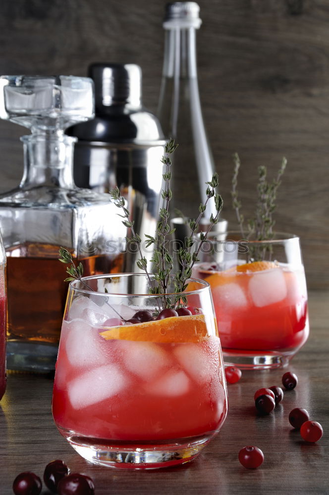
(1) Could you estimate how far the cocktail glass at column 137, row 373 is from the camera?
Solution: Maybe 543 mm.
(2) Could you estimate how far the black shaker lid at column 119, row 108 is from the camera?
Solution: Maybe 839 mm.
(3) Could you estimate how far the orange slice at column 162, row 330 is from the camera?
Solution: Maybe 547 mm.
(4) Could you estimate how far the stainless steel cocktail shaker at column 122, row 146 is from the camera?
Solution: Maybe 828 mm.
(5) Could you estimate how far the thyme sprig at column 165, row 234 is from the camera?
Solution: Maybe 598 mm.
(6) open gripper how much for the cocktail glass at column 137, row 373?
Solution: About 93 mm, judging by the image.
